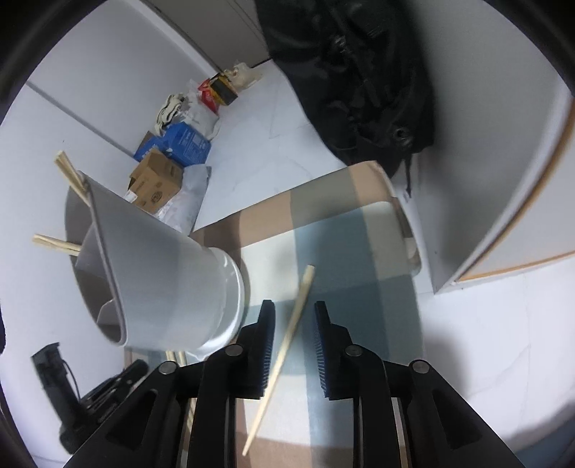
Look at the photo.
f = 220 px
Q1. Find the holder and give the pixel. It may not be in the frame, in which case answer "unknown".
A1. column 154, row 274

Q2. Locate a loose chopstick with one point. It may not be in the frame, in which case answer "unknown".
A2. column 287, row 345

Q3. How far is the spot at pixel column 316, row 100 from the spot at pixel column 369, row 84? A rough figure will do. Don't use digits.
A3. sixty-six millimetres

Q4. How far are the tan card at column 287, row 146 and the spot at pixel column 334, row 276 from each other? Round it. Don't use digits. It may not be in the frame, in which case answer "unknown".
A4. unknown

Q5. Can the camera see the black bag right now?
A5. yes

